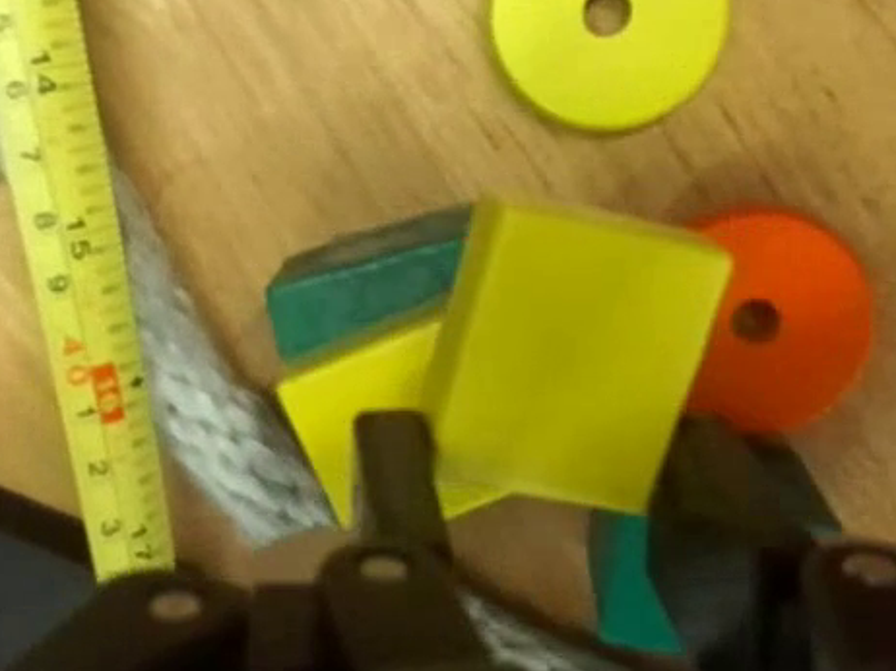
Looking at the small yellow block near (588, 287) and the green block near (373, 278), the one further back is the green block.
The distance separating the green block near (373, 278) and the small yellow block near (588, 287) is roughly 54 mm.
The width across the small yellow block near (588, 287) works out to 29 mm.
